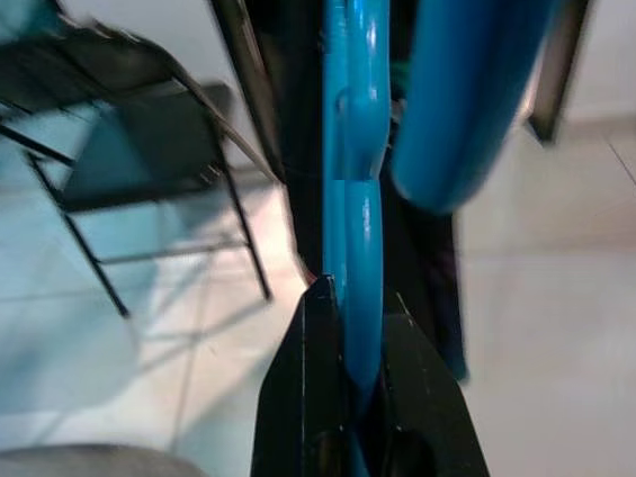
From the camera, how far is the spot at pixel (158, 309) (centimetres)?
Estimated at 112.9 centimetres.
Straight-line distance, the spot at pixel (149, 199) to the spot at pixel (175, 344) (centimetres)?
Estimated: 36.7 centimetres.
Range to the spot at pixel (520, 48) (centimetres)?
It's about 6.4 centimetres away.
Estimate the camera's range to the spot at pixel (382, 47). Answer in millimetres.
It's roughly 76 millimetres from the lens.
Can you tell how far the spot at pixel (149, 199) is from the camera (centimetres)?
The camera is 88.6 centimetres from the spot at pixel (149, 199).
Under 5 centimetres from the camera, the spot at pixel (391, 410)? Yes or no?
No.
